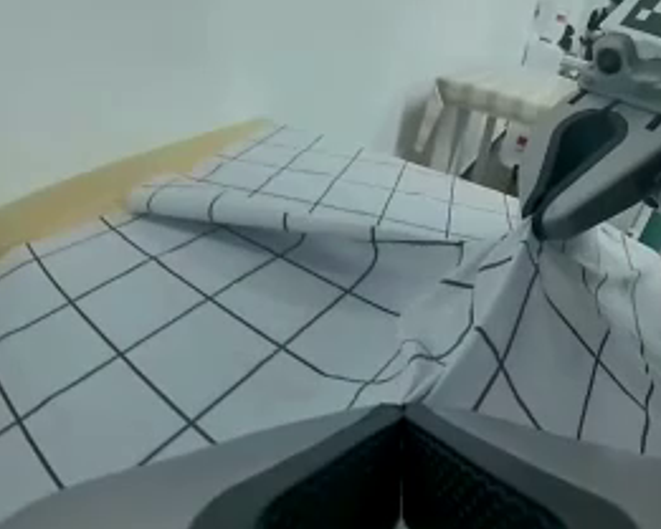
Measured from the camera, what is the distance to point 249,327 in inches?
9.33

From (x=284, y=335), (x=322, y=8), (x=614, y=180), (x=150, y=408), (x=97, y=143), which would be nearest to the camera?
(x=614, y=180)

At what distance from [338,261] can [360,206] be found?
96mm

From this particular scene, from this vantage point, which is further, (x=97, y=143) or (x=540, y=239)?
(x=97, y=143)

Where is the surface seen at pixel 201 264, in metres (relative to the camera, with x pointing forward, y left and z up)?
(0.279, 0.094, -0.001)

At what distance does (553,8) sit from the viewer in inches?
78.05

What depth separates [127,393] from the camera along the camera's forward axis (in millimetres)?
194

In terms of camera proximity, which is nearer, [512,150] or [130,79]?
[130,79]

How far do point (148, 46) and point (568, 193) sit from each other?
16.78 inches

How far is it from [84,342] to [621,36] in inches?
14.56

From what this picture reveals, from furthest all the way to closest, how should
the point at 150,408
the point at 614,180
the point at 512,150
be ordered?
the point at 512,150 → the point at 150,408 → the point at 614,180

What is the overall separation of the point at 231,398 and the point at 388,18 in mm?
772

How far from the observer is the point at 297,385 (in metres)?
0.21

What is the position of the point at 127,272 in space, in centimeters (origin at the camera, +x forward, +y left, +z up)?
(26.4, 14.4, -0.8)

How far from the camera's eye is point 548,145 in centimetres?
20.0

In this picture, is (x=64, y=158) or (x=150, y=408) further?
(x=64, y=158)

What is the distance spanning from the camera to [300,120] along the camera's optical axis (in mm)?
619

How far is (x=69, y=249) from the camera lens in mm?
274

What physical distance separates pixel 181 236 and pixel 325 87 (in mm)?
454

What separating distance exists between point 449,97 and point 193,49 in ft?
2.23

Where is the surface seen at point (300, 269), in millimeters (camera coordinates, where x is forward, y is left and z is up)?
(283, 22, -4)

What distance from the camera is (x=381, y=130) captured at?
0.87 m

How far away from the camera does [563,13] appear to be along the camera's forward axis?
78.52 inches
